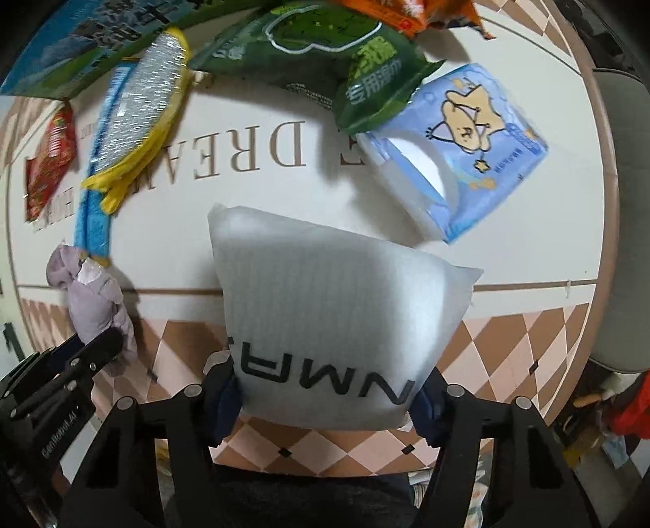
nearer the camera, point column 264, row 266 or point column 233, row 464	point column 264, row 266
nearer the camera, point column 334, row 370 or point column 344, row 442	point column 334, row 370
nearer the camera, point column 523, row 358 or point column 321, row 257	point column 321, row 257
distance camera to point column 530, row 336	13.6 centimetres
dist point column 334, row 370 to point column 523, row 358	16.8 centimetres
